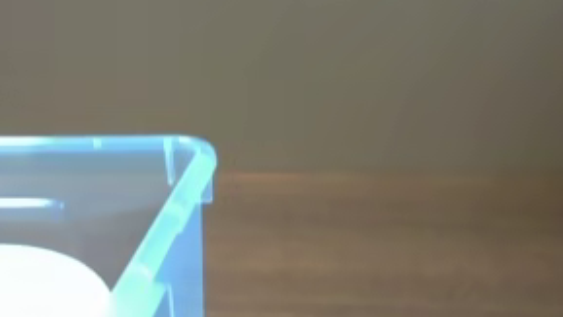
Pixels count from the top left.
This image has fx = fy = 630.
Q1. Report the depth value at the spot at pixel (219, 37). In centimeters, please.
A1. 60 cm

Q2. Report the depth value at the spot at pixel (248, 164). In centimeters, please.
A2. 65 cm

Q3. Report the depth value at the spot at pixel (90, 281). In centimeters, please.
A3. 34 cm

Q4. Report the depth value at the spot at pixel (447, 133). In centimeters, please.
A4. 61 cm

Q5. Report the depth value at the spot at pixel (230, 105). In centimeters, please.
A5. 63 cm

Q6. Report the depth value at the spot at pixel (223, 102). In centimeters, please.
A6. 63 cm

